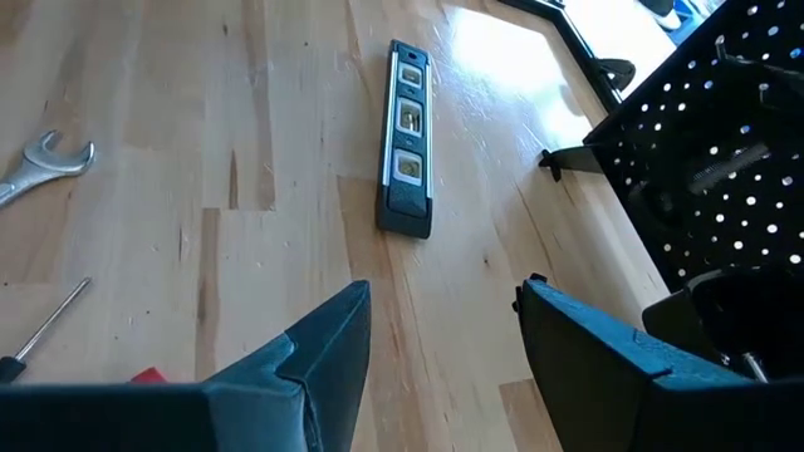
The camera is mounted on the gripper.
Operator: Would cropping away the left half of the photo leave the part of the peg board at (744,219) in it?
Robot: yes
Operator: If the peg board at (744,219) were pushed directly away from the centre of the photo, which way would it move in the image, left or right?
Robot: right
